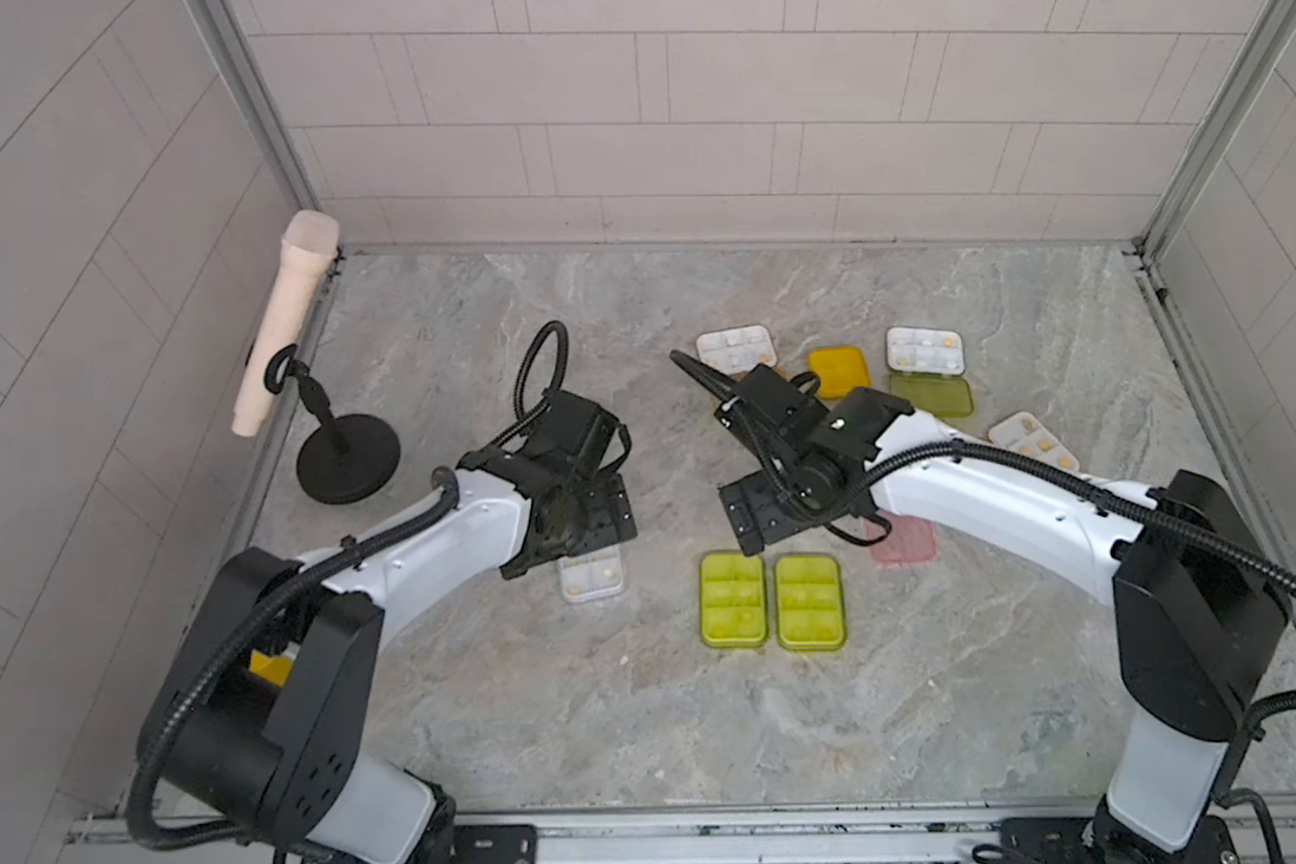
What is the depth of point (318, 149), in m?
1.14
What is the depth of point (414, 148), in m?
1.13
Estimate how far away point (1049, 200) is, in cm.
121.7
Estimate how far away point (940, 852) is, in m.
0.76
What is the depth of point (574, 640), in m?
0.87
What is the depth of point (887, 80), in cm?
107.0
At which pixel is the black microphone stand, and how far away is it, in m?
(352, 451), 1.013 m
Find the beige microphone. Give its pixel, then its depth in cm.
(311, 239), 79.4 cm
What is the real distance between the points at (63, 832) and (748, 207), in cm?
97.4
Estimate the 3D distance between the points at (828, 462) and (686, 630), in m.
0.35
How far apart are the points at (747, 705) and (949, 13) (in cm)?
77.9
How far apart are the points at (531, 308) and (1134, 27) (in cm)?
81.6
